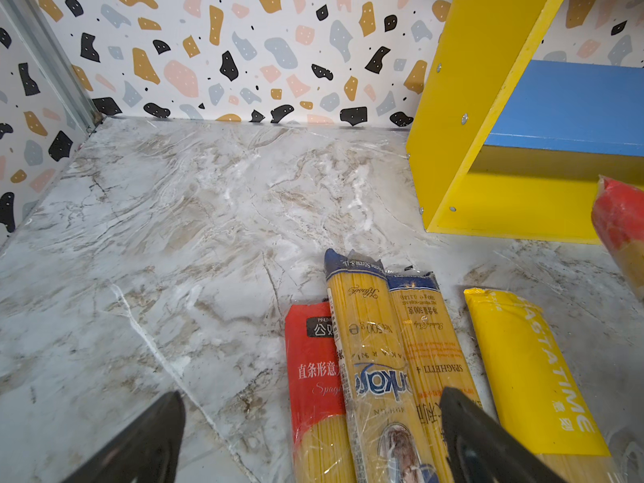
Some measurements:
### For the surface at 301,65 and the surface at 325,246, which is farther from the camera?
the surface at 301,65

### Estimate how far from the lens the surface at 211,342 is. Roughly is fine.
about 28 centimetres

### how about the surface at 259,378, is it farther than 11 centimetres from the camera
yes

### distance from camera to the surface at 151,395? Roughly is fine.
about 25 centimetres

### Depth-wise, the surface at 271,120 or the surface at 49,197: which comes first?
the surface at 49,197

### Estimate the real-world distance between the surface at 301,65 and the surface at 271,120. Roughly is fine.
about 12 centimetres

